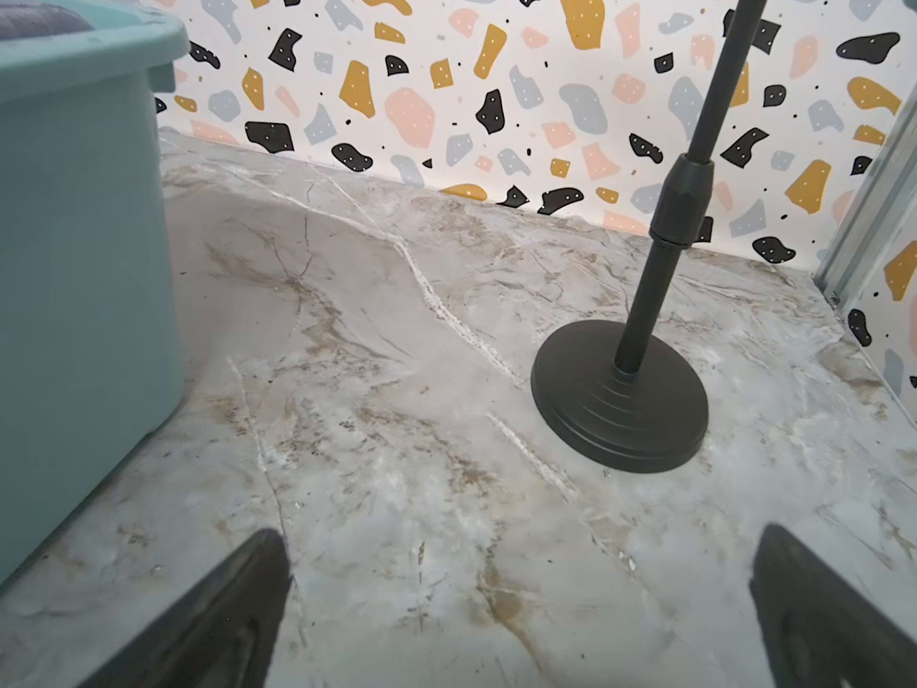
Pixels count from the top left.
To bring the tool in line with the black stand at column 621, row 404, nudge it right.
Depth-wise, along the approach, the black stand at column 621, row 404 lies in front of the fingers by 15.9 centimetres.
